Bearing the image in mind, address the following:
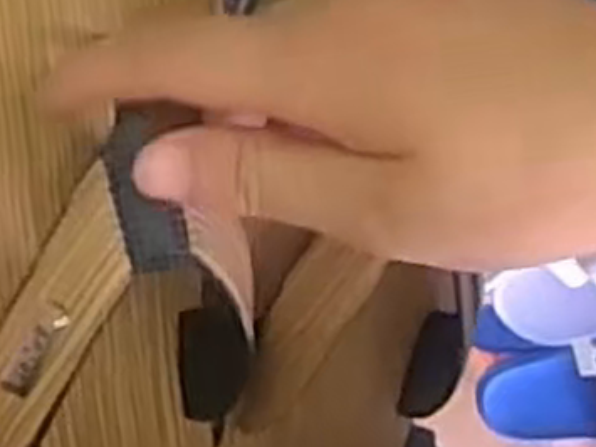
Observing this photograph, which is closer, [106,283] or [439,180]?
[439,180]

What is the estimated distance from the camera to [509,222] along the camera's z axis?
1.008 feet

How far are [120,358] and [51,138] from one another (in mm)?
86

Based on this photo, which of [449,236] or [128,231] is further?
[128,231]

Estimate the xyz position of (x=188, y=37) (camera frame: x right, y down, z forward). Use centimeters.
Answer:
(-2.7, -4.6, 32.3)

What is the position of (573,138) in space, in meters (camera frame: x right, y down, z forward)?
(0.062, -0.019, 0.295)

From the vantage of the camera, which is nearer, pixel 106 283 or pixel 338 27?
pixel 338 27

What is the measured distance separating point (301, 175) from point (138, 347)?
127mm

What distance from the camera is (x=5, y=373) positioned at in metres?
0.36

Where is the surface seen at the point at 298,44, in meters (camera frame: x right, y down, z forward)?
(0.000, -0.043, 0.312)

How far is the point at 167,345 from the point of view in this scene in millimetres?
427

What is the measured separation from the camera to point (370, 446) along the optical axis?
494mm

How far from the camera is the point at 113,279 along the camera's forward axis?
0.35m

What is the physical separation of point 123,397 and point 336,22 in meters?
0.18

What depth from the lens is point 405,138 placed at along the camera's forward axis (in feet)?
1.00

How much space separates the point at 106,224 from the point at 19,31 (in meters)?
0.06

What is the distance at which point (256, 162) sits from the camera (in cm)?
32.4

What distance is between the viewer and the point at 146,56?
326mm

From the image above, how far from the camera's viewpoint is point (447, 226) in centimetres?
31.1

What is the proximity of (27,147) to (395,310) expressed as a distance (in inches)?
6.19

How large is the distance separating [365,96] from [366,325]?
173mm
